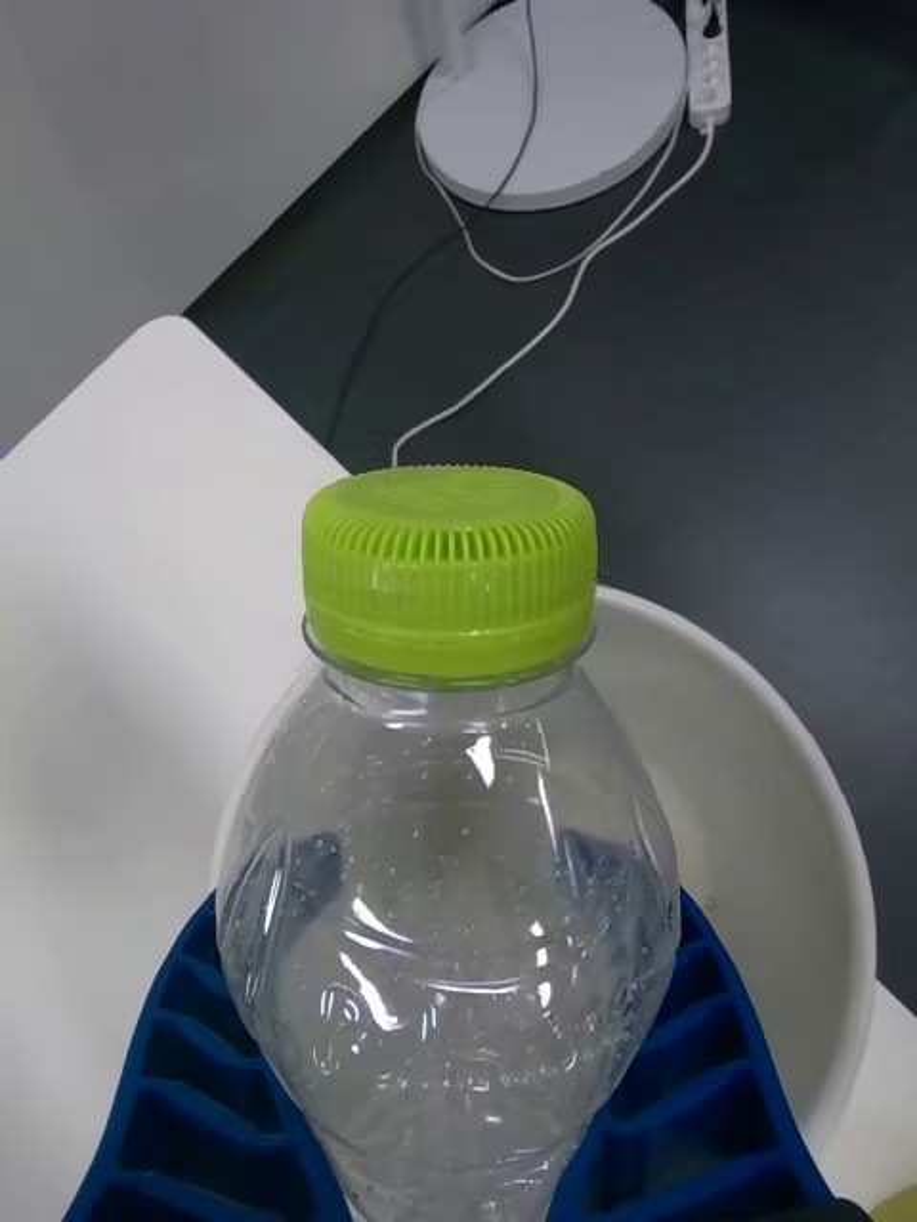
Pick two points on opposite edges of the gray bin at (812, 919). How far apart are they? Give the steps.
Physical size: about 13.8 cm
Edges: (649, 601), (864, 1051)
Size in pixels = sqrt((864 - 649)^2 + (1051 - 601)^2) = 499 px
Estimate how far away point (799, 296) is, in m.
1.32
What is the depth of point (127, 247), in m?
1.48
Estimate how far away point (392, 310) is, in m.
1.53
